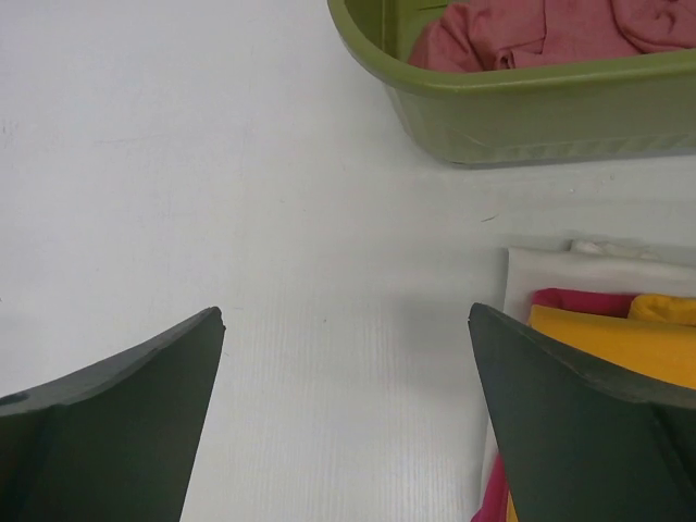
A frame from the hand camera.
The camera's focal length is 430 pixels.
The white cloth near (544, 270) — depth in millimetres? Just the number.
292
The surface at (148, 472) — depth in millimetres? Just the number.
95
The surface at (58, 236) — depth in millimetres? Just the number.
455
The surface at (669, 76) — depth in millimetres? Just the number.
190
The surface at (244, 464) — depth in millimetres? Just the number.
367
The surface at (151, 19) — depth in millimetres? Just the number.
467
